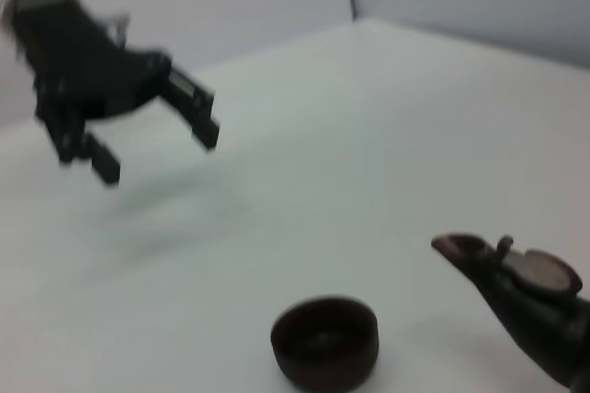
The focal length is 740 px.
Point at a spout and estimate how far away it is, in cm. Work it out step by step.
Pixel: (526, 289)
Edge pixels: (497, 316), (561, 261)
Span in pixels = sqrt((561 - 497)^2 + (316 - 261)^2) = 84 px
Real span ≈ 3.3 cm
Distance from the camera = focal length * real span / span in pixels = 740 * 3.3 / 84 = 29.1 cm
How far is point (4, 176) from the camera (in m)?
0.674
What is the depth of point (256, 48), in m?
0.910
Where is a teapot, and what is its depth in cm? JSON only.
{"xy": [589, 344], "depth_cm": 26.5}
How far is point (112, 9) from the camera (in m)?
0.822
